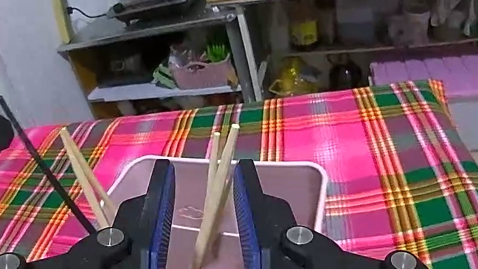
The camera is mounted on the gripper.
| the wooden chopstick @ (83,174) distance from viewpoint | 210mm. |
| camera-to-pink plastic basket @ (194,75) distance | 1227mm. |
